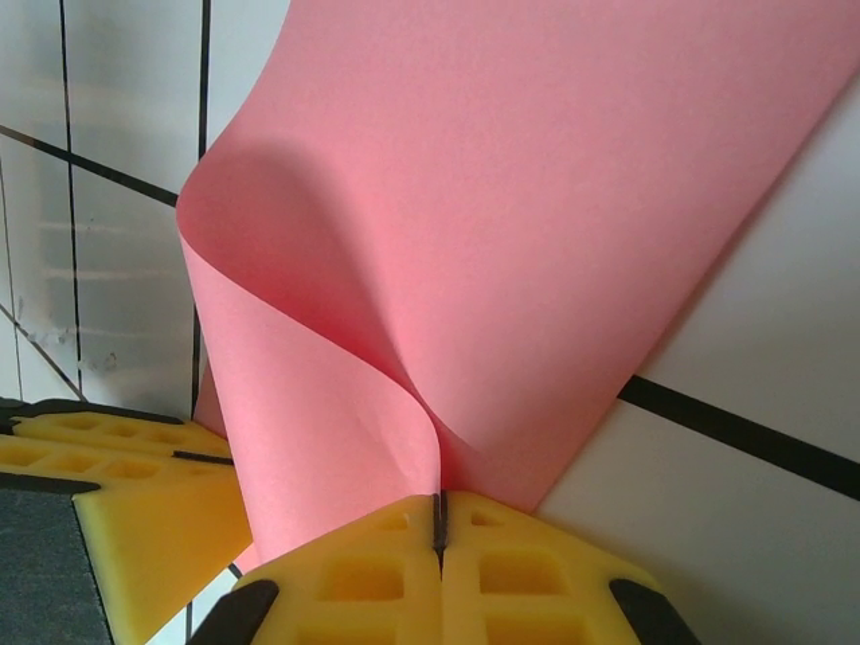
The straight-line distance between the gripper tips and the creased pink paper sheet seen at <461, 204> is 2.2 inches.
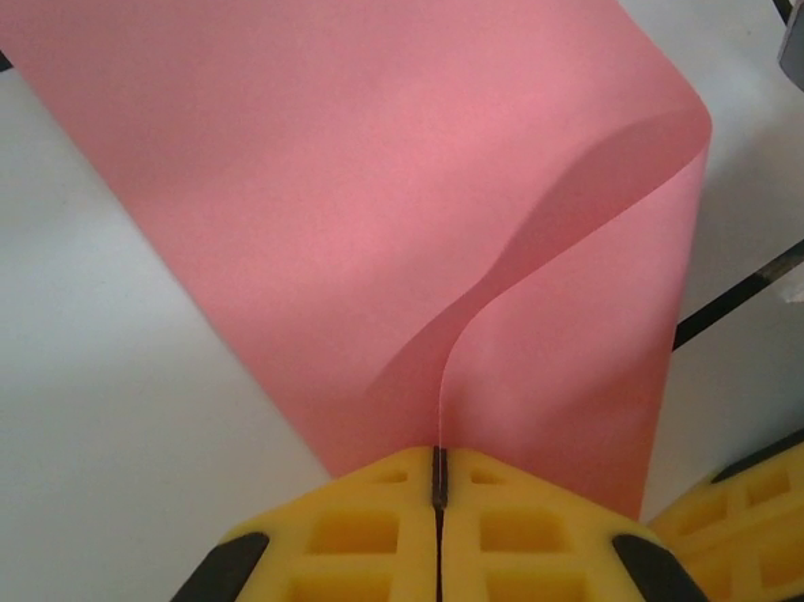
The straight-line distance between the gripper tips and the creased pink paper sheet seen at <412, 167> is 2.2 inches.
